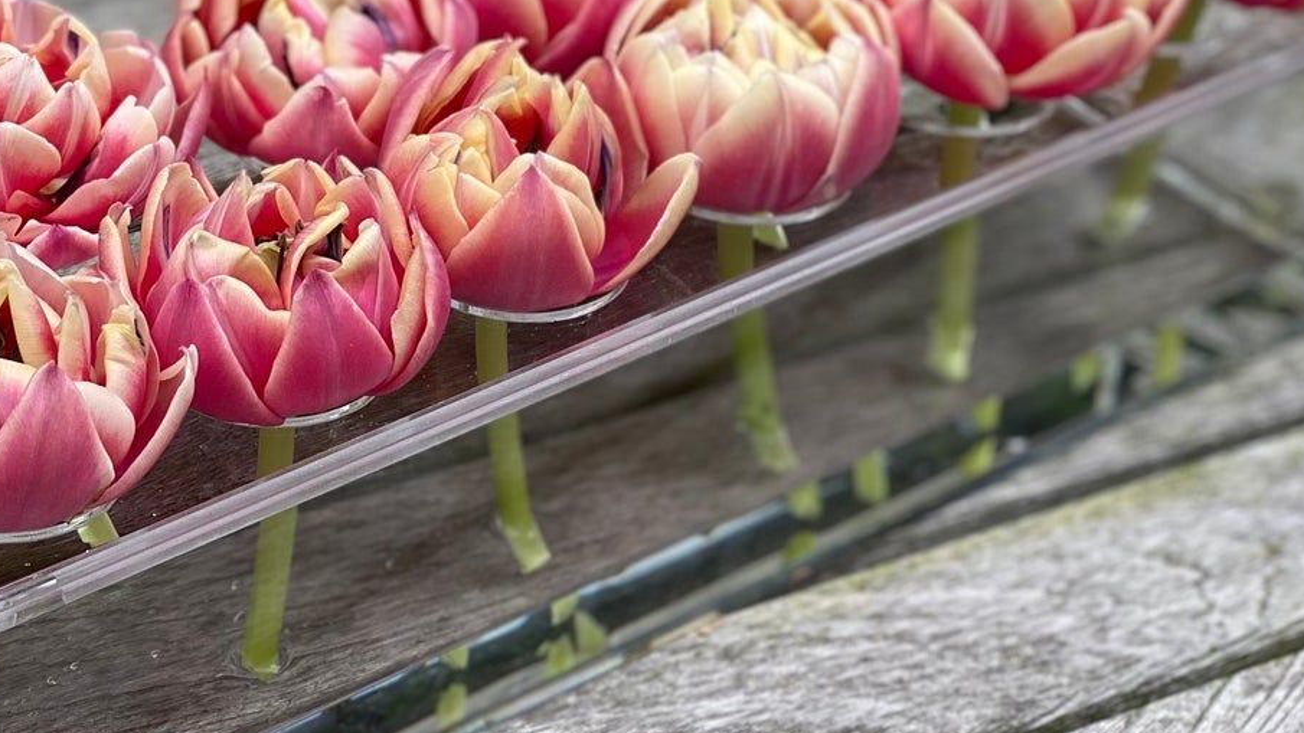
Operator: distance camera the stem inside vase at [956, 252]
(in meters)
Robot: 0.883 m
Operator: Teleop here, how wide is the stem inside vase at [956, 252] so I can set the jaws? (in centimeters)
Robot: 0.7 cm
